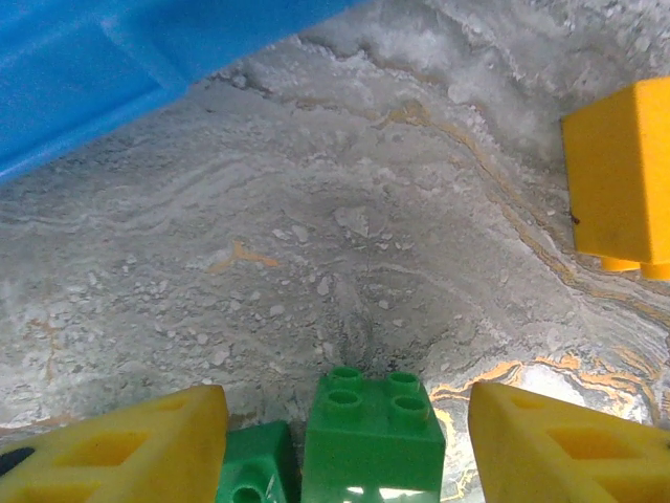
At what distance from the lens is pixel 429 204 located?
0.118 meters

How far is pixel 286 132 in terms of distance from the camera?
0.118m

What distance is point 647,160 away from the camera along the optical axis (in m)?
0.085

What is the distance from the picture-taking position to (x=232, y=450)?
11.3 cm

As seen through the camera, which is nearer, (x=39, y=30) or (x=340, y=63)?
(x=39, y=30)

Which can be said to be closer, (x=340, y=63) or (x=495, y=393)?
(x=495, y=393)

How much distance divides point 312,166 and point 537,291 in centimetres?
7.5

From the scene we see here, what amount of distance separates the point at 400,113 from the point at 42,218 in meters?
0.112

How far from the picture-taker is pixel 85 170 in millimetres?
122

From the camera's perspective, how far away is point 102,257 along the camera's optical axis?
124 mm

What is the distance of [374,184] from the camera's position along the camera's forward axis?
118mm

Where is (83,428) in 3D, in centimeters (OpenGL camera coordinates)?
(-4.4, -3.0, -7.0)

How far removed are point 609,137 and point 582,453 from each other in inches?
2.71

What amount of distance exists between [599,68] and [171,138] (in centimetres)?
12.3

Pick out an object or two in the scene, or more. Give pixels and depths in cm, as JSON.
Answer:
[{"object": "tabletop", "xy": [314, 230], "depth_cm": 12.0}, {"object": "green studded plastic brick", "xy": [373, 436], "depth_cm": 9.2}, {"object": "orange-yellow brick", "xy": [623, 178], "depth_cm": 9.2}]

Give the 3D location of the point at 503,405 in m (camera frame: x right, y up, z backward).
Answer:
(0.030, -0.029, -0.076)

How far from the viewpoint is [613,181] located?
9.6 centimetres

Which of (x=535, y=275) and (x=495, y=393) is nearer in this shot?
(x=495, y=393)
